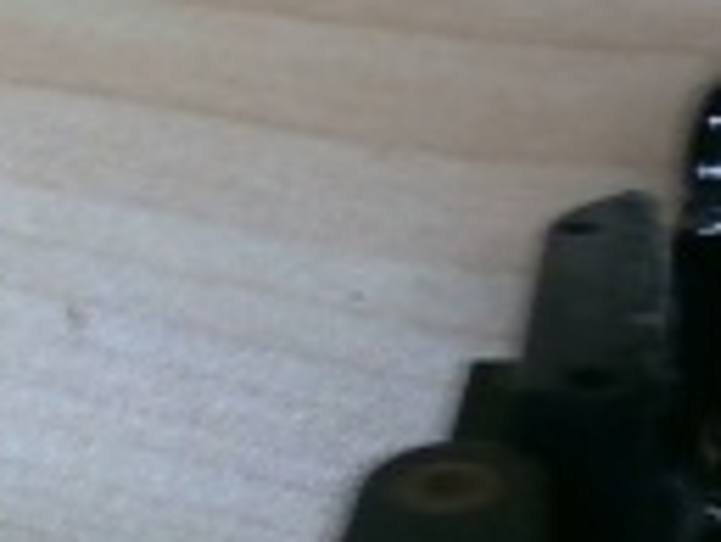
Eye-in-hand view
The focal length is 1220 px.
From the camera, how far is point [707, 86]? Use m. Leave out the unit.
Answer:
0.100
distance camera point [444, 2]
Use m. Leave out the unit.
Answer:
0.108
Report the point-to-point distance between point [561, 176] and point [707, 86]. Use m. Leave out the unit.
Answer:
0.015
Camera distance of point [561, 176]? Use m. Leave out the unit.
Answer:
0.108
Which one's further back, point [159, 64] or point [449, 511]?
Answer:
point [159, 64]
